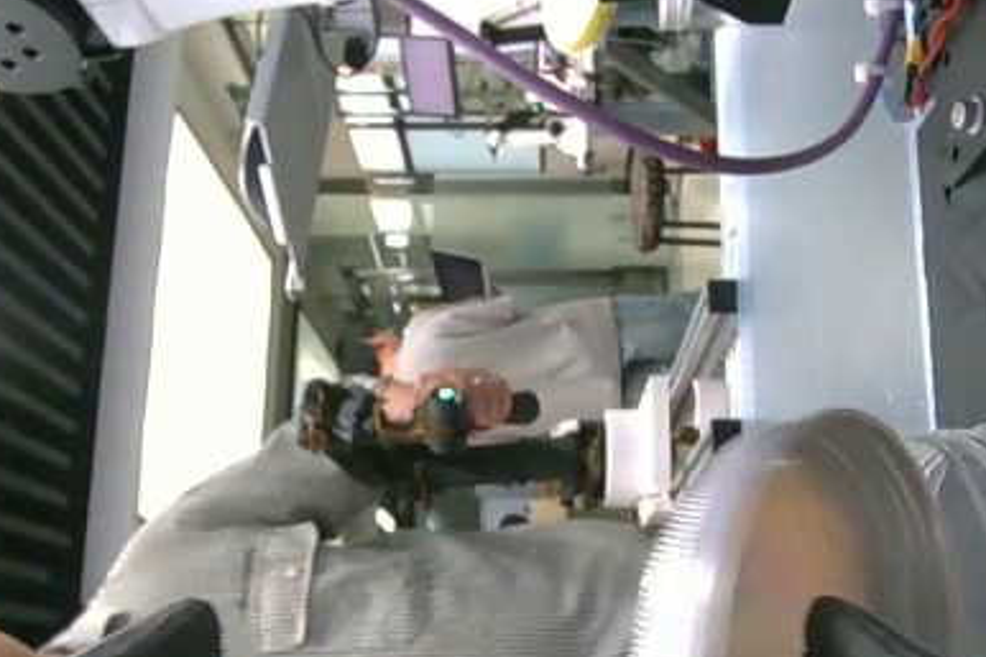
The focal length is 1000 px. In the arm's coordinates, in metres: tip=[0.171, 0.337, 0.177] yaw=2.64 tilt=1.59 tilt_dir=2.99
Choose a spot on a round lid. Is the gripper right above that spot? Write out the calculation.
Round lid: at (811, 510)
Going straight down, the gripper lands at: (767, 621)
Error right in the picture ≈ 0.018 m
Error up in the picture ≈ 0.001 m
Picture right, in the arm's axes = (cos(yaw), sin(yaw)) = (cos(2.64), sin(2.64)) = (-0.877, 0.481)
Picture up, in the arm's axes = (-sin(yaw), cos(yaw)) = (-0.481, -0.877)
Move = error right · picture right + error up · picture up = 0.018 · (-0.877, 0.481) + 0.001 · (-0.481, -0.877) = (-0.016, 0.008) m
New position = tip + move = (0.171, 0.337) + (-0.016, 0.008) = (0.155, 0.345) m
Distance to move = √((-0.016)² + 0.008²) = 0.018 m
Lined up (within 0.02 m)? 0.018 < 0.02, so yes
